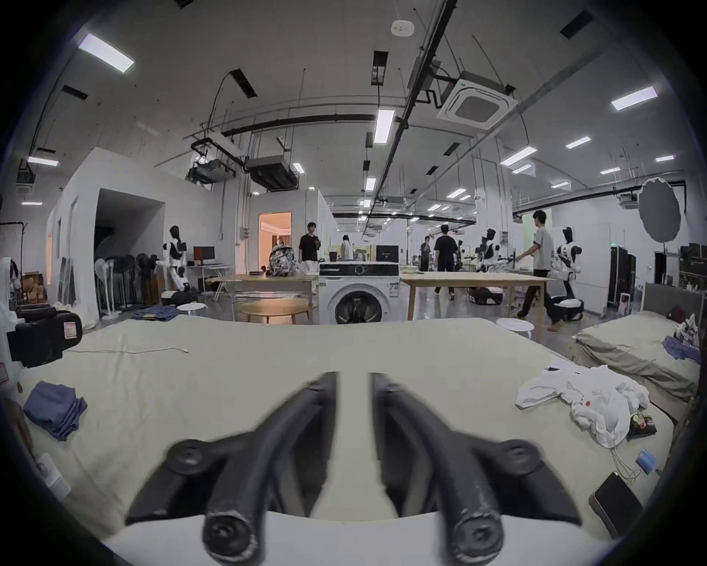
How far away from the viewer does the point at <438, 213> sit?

807.5 cm.

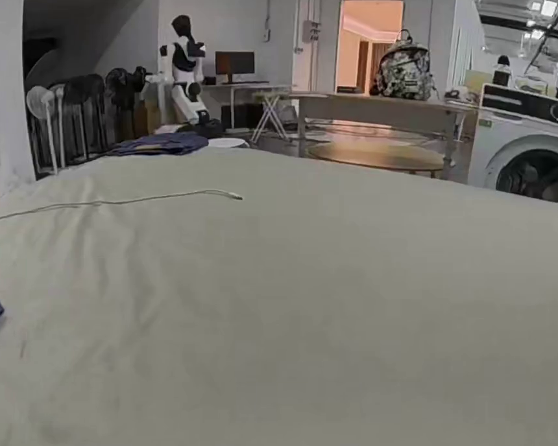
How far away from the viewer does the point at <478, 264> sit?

43.0 cm.

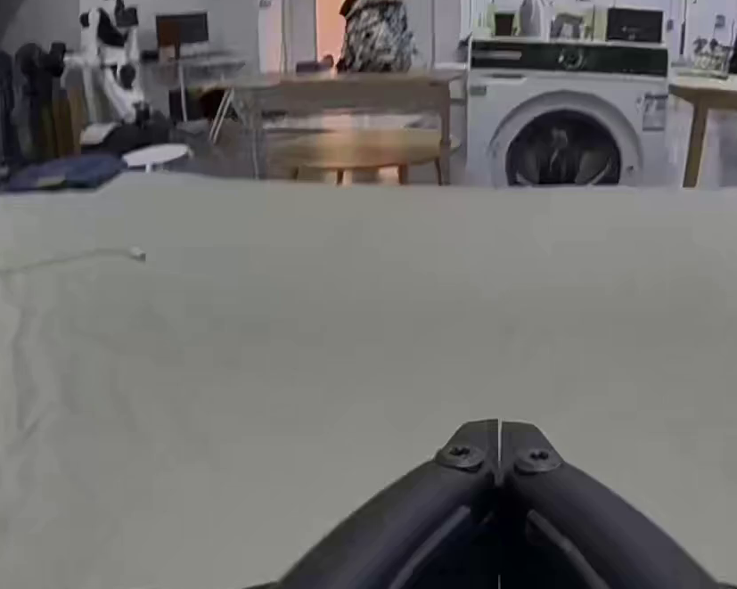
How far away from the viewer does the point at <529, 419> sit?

38.6 cm.

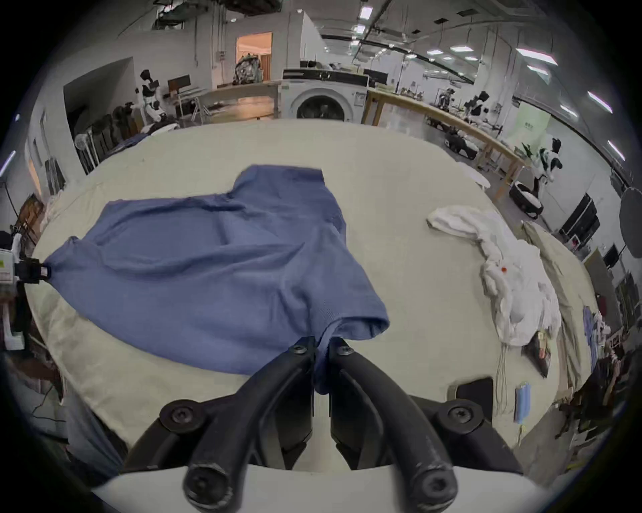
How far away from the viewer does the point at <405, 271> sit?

26.6 cm.

